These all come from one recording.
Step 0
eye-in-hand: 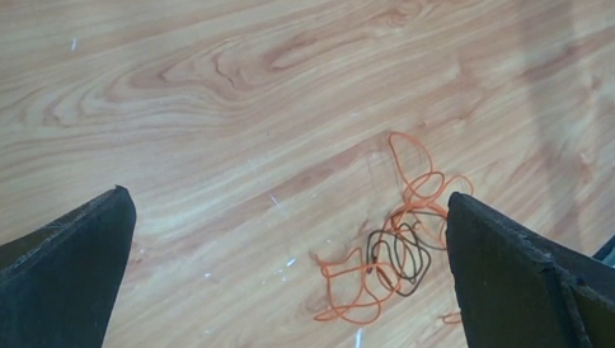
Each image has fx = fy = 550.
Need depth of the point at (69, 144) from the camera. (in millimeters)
321 mm
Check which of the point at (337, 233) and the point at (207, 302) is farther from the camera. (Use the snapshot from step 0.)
The point at (337, 233)
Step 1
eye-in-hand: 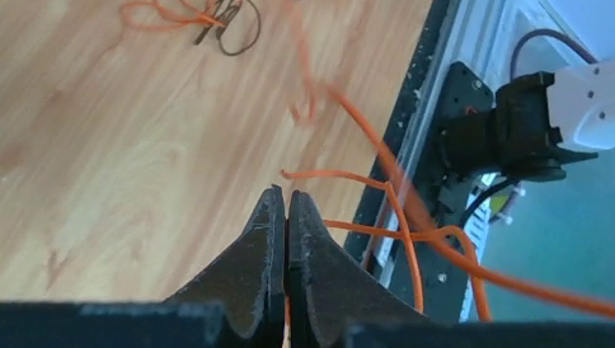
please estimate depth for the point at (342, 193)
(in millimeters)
494 mm
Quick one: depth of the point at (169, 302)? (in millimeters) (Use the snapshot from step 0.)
369 mm
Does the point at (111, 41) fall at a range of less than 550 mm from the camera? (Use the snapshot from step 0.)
Yes
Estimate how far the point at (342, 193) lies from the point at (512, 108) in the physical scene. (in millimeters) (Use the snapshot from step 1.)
164 mm
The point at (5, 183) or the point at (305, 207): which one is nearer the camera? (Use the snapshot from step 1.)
The point at (305, 207)
